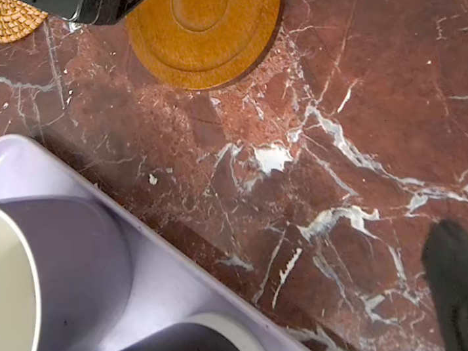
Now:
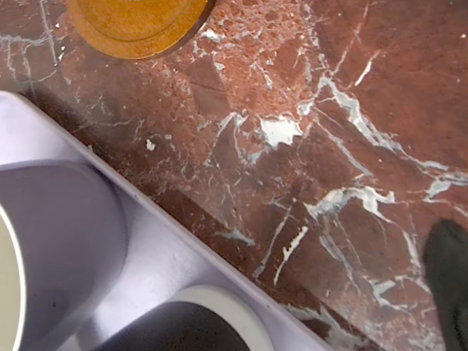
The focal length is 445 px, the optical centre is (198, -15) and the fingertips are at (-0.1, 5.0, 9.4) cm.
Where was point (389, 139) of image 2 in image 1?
[371, 159]
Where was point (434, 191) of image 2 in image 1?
[413, 206]
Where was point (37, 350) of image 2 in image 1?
out of view
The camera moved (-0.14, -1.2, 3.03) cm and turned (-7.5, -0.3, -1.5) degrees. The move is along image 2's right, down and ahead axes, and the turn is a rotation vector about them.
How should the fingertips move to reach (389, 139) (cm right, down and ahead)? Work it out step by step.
Match in image 1: (371, 159)
Lens distortion: small
Corrected for the turn = (371, 159) rotated by (7.5, 0.3, 1.5) degrees = (363, 99)
Disparity in y = 99 - 139 = -40 px
Pixels from centre = 99 - (-15) = 114 px
Depth = (focal length * move down - pixels from centre * move ahead) / disparity = (445 * (-1.2) - 114 * 3.03) / (-40) = (-534 - 345.42) / (-40) = -879.42 / (-40) = 22.0 cm
Right of the camera ~ 9.5 cm
Down from the camera ~ 7.1 cm
From the fingertips = (right, down, depth) - fingertips = (9.5, 7.1, 22.0) - (-0.1, 5.0, 9.4) = (9.6, 2.1, 12.6) cm
If I closed now, would that point be between the fingertips? no
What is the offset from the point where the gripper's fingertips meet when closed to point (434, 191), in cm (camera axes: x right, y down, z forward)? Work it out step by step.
Match in image 1: (413, 206)
Lens distortion: small
Corrected for the turn = (413, 206) rotated by (7.5, 0.3, 1.5) degrees = (399, 143)
Disparity in y = 143 - 191 = -48 px
Pixels from centre = 143 - (-15) = 158 px
Depth = (focal length * move down - pixels from centre * move ahead) / disparity = (445 * (-1.2) - 158 * 3.03) / (-48) = (-534 - 478.74) / (-48) = -1012.74 / (-48) = 21.1 cm
Right of the camera ~ 11.3 cm
Down from the camera ~ 9.1 cm
From the fingertips = (right, down, depth) - fingertips = (11.3, 9.1, 21.1) - (-0.1, 5.0, 9.4) = (11.4, 4.1, 11.7) cm
If I closed now, would that point be between the fingertips? no
